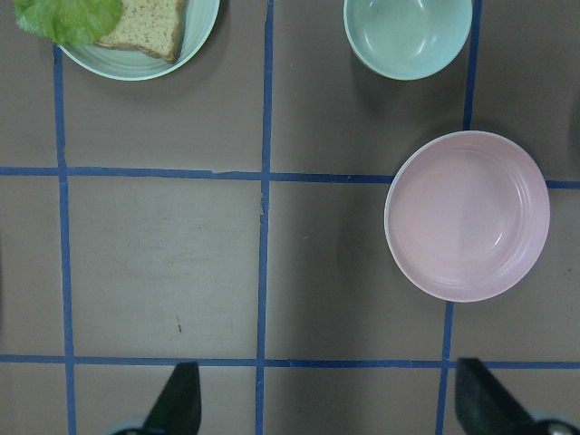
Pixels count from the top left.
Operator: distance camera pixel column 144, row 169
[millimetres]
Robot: Approximately 503 mm.
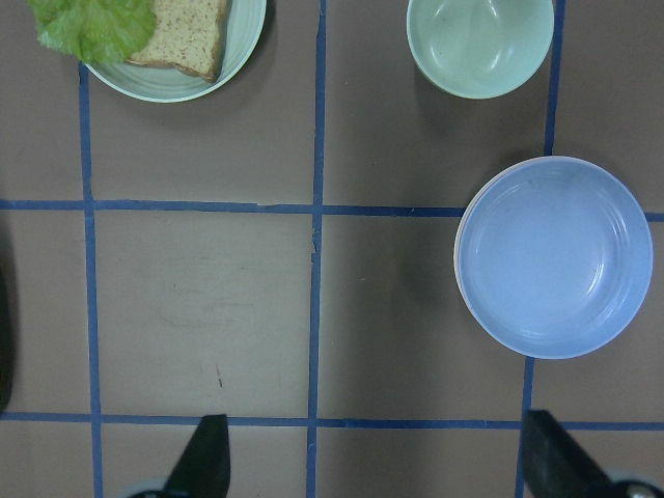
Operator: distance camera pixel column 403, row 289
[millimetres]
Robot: Approximately 524 mm.
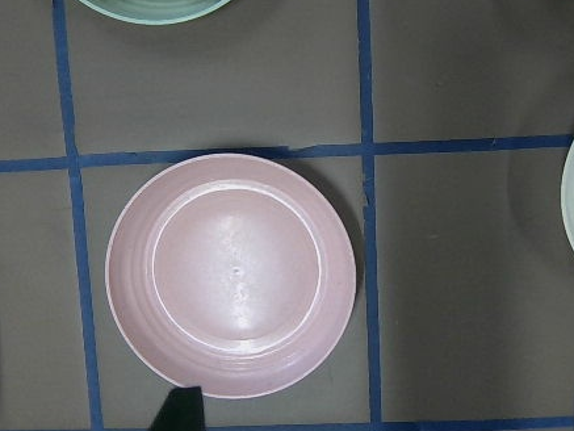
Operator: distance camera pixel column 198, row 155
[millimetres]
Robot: Approximately 506 mm.
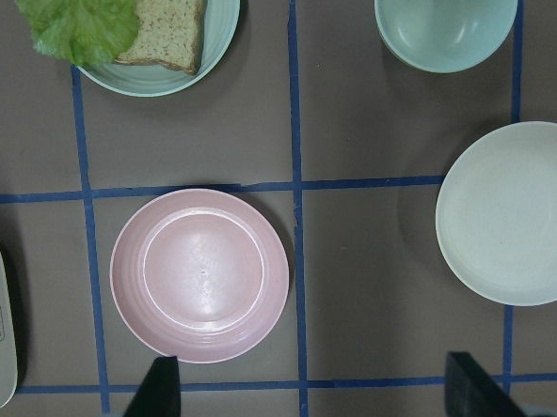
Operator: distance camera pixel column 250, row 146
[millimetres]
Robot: Approximately 491 mm.
